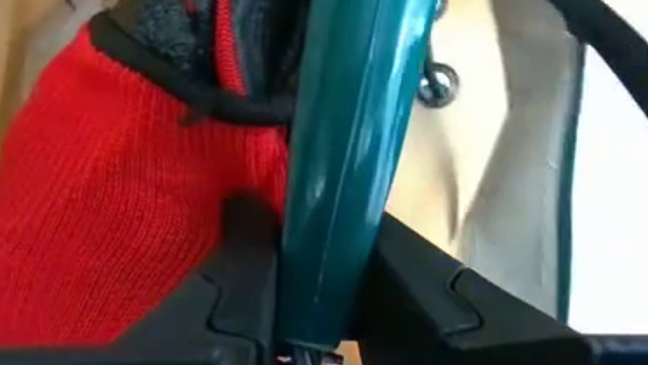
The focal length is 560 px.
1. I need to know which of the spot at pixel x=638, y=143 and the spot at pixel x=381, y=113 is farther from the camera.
the spot at pixel x=638, y=143
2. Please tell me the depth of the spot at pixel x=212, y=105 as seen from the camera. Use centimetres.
10.0 centimetres
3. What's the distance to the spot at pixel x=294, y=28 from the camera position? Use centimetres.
9.9 centimetres
